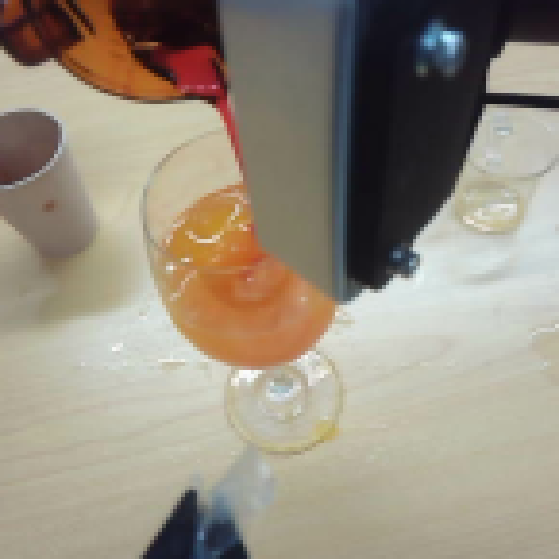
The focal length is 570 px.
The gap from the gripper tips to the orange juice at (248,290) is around 0.112 m.
